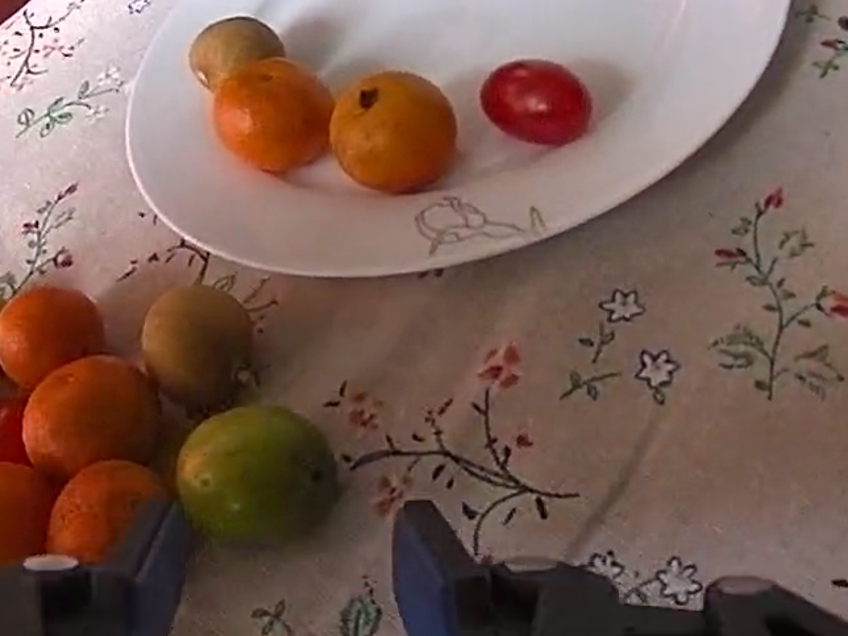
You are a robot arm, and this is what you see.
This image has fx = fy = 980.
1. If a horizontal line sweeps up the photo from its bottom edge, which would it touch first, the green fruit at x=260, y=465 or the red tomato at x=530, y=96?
the green fruit
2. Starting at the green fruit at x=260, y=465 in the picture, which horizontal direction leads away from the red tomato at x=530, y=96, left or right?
left
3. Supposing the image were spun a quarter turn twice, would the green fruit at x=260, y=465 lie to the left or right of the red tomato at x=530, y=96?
right
